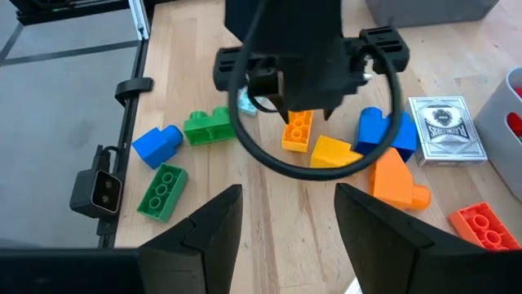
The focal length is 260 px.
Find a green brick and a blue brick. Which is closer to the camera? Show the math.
Green brick: at (157, 207), depth ≈ 29.7 cm
Blue brick: at (155, 145), depth ≈ 32.9 cm
Depths: 29.7 < 32.9
Answer: green brick
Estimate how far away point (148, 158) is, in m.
0.327
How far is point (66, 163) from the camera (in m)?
1.382
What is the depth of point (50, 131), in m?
1.506
